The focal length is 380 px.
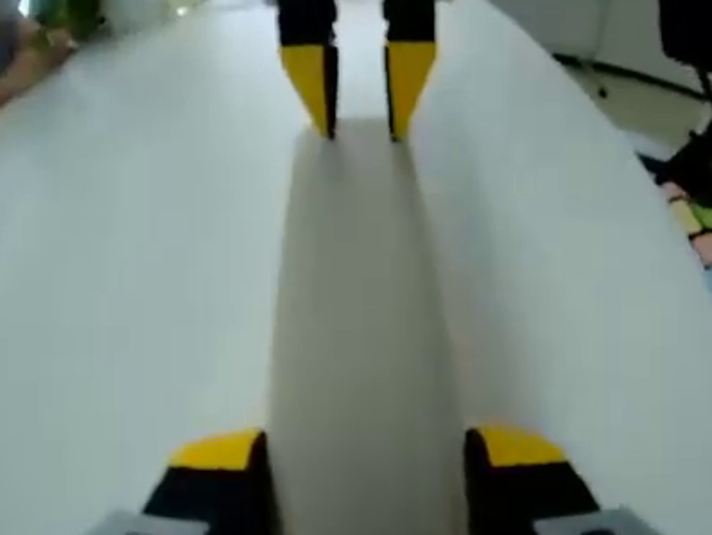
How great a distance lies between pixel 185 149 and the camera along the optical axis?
235mm

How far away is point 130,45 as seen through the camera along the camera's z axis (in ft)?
1.613

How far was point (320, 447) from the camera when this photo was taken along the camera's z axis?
0.093 metres

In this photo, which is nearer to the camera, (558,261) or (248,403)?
(248,403)

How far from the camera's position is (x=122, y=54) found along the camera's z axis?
0.460 m

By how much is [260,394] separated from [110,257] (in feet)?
0.415

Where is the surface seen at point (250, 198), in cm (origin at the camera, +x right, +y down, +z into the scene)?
(-5.8, -3.8, 19.6)

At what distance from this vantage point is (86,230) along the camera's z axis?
0.197 m

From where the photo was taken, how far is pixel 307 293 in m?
0.122

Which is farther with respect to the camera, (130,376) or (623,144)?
(623,144)

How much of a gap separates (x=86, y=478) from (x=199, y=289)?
4.09 inches

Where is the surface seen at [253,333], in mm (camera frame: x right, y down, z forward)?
(-42, 27, 148)

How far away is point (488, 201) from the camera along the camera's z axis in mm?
182

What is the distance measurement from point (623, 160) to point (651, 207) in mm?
45

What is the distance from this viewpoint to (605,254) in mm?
157

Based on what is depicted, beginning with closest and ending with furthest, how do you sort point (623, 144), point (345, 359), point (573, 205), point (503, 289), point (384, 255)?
point (345, 359) < point (384, 255) < point (503, 289) < point (573, 205) < point (623, 144)

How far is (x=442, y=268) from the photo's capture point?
0.160 metres

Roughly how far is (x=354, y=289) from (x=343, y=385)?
32mm

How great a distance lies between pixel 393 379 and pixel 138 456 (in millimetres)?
107

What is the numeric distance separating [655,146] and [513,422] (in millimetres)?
445

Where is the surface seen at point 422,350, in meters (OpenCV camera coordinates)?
(0.020, 0.025, 0.109)

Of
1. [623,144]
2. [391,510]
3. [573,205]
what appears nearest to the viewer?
[391,510]
